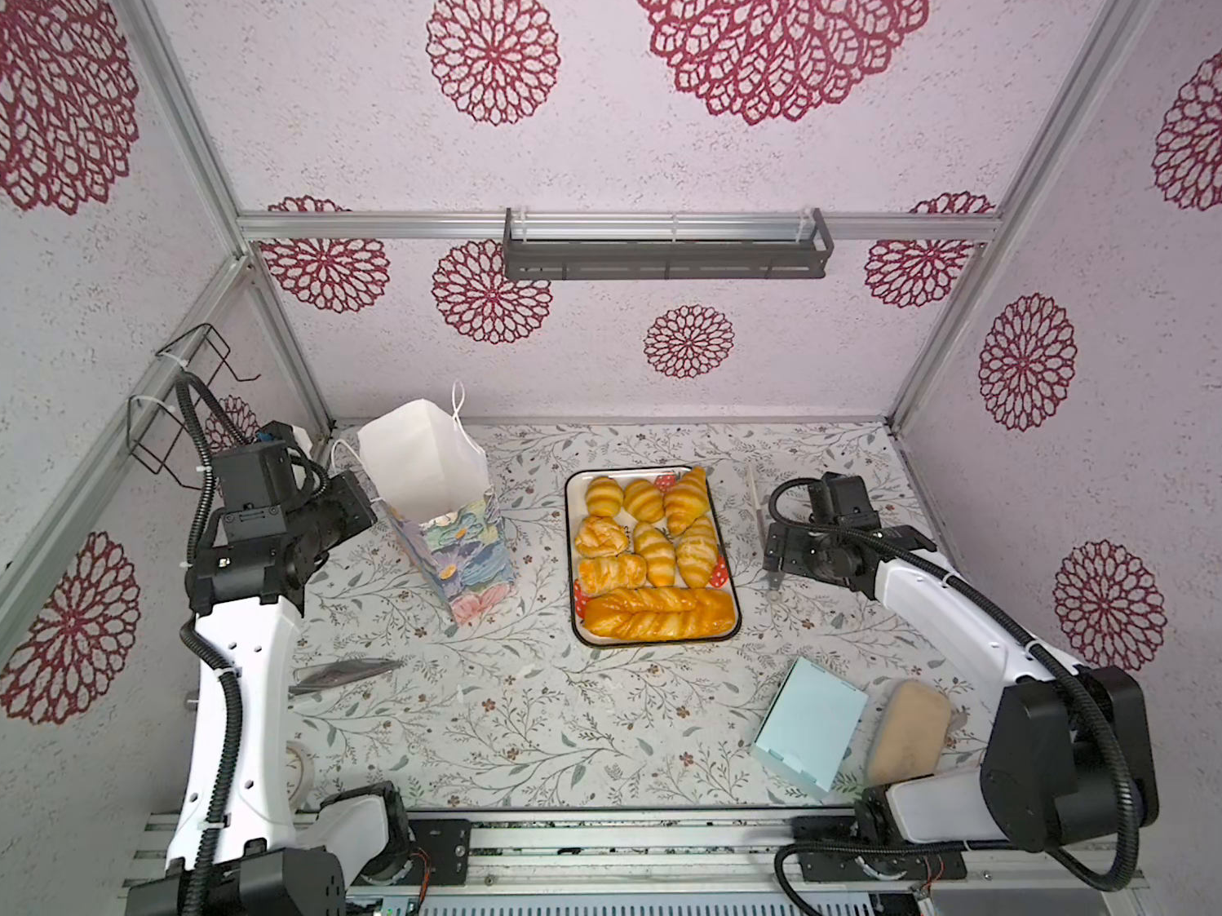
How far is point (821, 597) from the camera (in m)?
0.99
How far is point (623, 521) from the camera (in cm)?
108.2
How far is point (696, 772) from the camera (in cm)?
82.3
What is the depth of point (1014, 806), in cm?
45.4
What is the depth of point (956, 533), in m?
1.12
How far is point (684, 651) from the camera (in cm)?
93.3
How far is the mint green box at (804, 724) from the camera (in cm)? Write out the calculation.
Actual span ≈ 16.1 cm
Opposite edges: (780, 775), (828, 672)
Apparent span = sqrt((828 - 780)^2 + (775 - 672)^2) = 114 px
Focal length ≈ 610 px
Depth = focal length * actual span / apparent span = 610 * 16.1 / 114 = 86.1 cm
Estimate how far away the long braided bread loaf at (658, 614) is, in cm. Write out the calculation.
Actual span ≈ 23.4 cm
Opposite edges: (582, 614), (735, 614)
Apparent span = 735 - 582 = 153 px
Depth = focal length * actual span / apparent span = 610 * 23.4 / 153 = 93.3 cm
